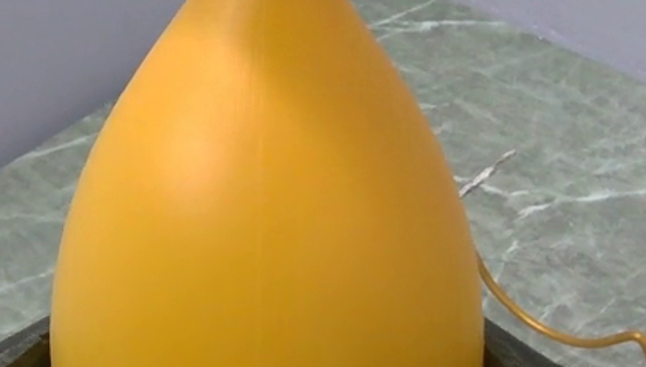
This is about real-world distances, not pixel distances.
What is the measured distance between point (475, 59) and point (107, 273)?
491mm

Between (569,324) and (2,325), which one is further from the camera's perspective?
(2,325)

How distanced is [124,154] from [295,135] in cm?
2.5

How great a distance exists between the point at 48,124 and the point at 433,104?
0.310 m

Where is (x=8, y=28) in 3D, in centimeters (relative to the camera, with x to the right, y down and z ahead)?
(-23.5, -11.5, 49.9)

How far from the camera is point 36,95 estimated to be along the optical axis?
53.2cm

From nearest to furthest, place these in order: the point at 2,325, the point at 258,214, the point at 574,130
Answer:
1. the point at 258,214
2. the point at 2,325
3. the point at 574,130

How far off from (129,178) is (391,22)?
0.527 metres

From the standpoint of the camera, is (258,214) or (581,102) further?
(581,102)

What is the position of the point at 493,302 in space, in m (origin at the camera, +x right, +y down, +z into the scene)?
(0.098, 0.069, 0.387)

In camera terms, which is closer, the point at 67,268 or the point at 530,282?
the point at 67,268

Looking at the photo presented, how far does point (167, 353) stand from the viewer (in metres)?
0.087

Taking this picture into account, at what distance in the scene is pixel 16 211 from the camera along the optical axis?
484mm

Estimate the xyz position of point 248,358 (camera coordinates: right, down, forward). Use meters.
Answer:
(-0.010, 0.023, 0.086)

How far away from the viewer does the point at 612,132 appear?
47.3cm

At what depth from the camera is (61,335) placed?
100 millimetres

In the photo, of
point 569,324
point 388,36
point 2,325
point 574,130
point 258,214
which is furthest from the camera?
point 388,36

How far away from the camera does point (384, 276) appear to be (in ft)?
0.293

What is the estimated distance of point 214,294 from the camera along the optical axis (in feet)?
0.280

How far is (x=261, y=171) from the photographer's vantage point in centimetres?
8.6

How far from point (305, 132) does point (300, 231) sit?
0.042ft

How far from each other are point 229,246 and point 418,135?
3.3 cm

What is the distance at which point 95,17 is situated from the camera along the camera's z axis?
54.2 centimetres
